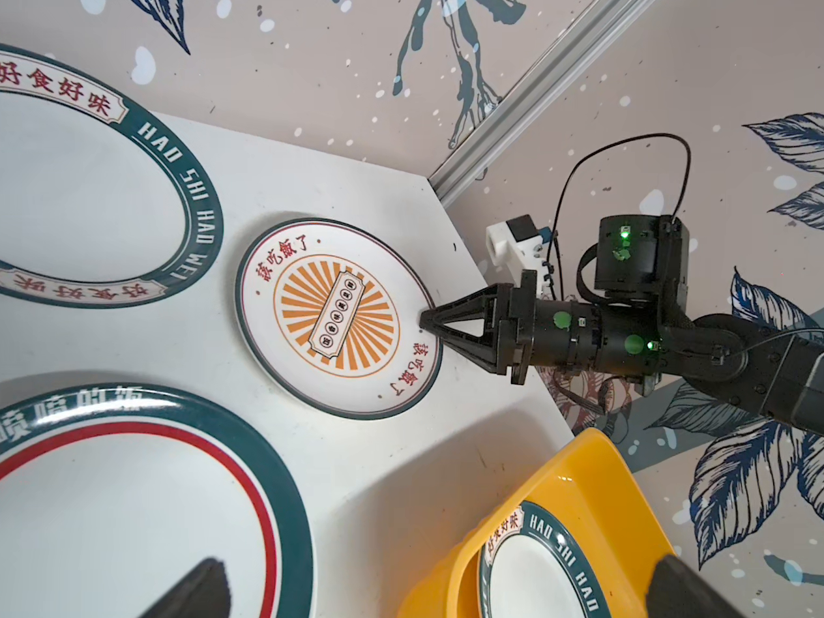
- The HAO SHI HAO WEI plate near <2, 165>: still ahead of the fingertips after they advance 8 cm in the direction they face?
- Yes
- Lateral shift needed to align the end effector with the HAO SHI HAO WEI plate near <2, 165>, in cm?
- 24.4 cm left
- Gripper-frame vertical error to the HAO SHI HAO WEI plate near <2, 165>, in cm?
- 5.2 cm up
